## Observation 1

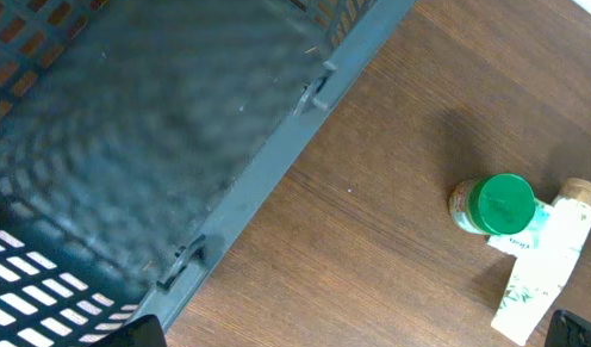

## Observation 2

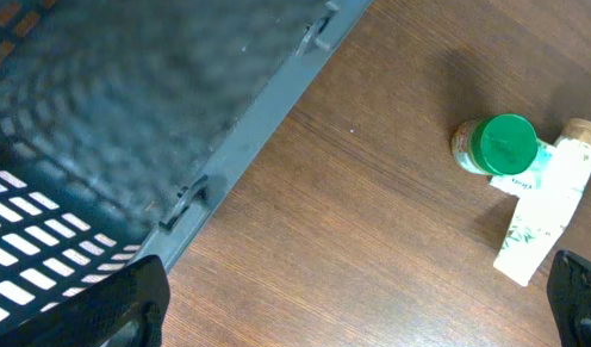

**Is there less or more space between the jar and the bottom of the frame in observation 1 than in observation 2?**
less

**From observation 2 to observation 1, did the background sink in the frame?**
yes

